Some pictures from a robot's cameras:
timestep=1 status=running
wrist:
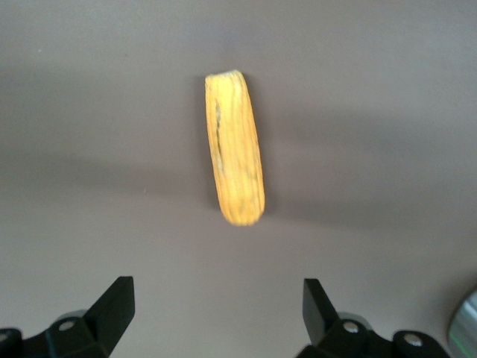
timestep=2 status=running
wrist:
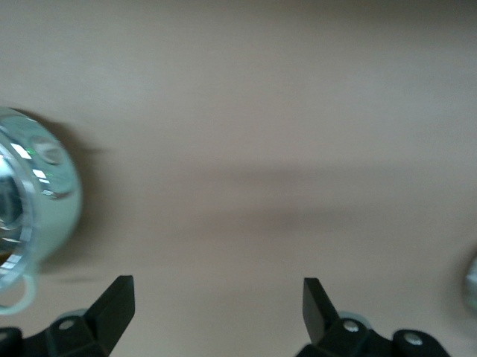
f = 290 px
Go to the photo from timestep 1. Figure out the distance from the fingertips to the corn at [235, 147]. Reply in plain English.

The straight-line distance between the gripper tips and the corn at [235, 147] is 14.2 cm.

